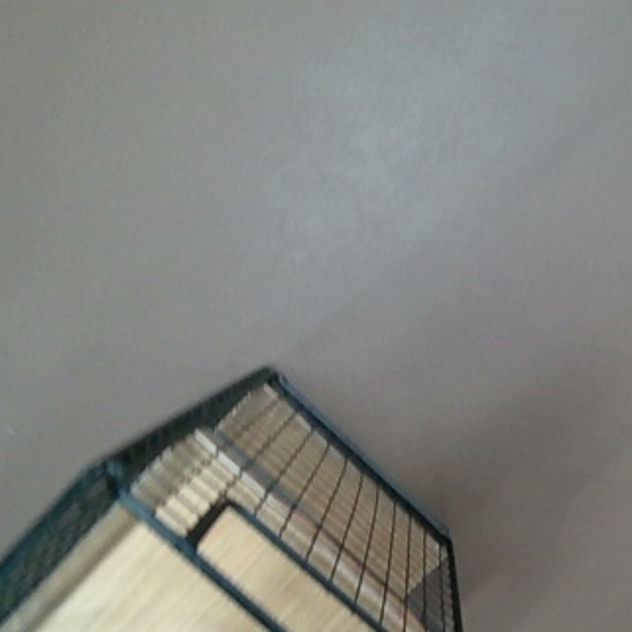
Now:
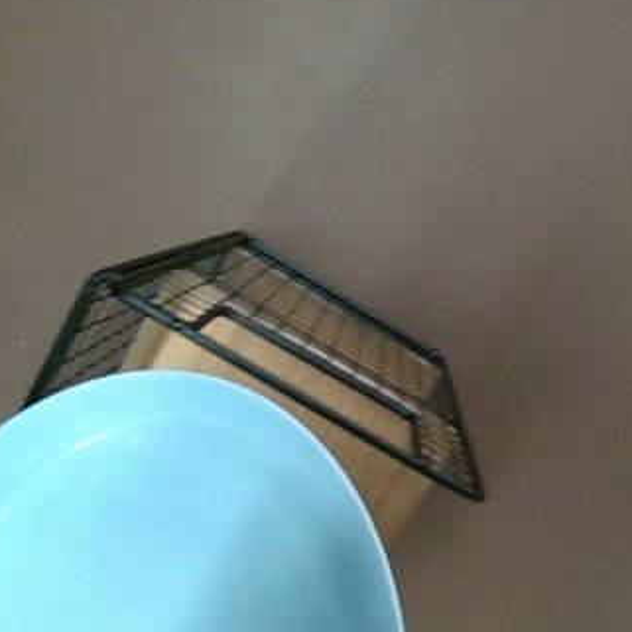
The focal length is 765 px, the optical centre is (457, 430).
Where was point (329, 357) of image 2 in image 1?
[336, 560]
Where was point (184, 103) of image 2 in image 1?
[243, 228]
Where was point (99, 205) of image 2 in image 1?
[129, 309]
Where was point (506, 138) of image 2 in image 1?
[565, 331]
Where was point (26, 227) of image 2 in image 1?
[48, 314]
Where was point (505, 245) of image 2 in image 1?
[540, 436]
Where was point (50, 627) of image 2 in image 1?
out of view
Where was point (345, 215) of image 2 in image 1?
[382, 372]
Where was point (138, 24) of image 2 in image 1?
[217, 144]
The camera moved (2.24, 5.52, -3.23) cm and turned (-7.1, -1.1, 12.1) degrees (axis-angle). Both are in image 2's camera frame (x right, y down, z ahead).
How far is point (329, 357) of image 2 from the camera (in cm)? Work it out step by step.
Match in image 1: (336, 560)
Lens distortion: small
With the camera's turn undone = (336, 560) rotated by (7.1, 1.1, -12.1) degrees = (372, 485)
Disparity in y = 485 - 357 = 128 px
Pixels from centre = 485 - 430 = 55 px
Depth = (focal length * move down - pixels from centre * move ahead) / disparity = (765 * 5.52 - 55 * (-3.23)) / 128 = (4222.8 - (-177.65)) / 128 = 4400.45 / 128 = 34.4 cm
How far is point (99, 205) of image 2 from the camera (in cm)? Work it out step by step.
Match in image 1: (129, 309)
Lens distortion: small
With the camera's turn undone = (129, 309) rotated by (7.1, 1.1, -12.1) degrees = (111, 283)
Disparity in y = 283 - 205 = 78 px
Pixels from centre = 283 - 430 = -147 px
Depth = (focal length * move down - pixels from centre * move ahead) / disparity = (765 * 5.52 - (-147) * (-3.23)) / 78 = (4222.8 - 474.81) / 78 = 3747.99 / 78 = 48.1 cm
